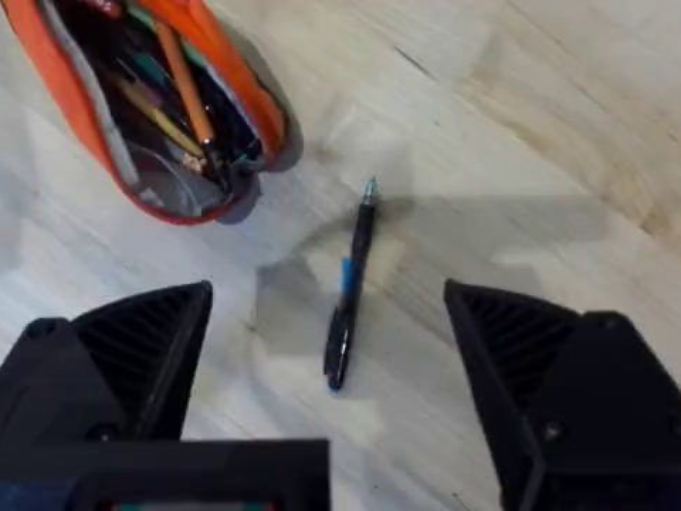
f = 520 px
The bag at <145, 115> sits 13 inches from the camera.
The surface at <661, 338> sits 14 inches from the camera.
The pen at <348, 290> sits 14 inches from the camera.
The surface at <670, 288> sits 14 inches from the camera.
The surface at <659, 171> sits 13 inches from the camera.
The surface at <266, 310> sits 14 inches from the camera.
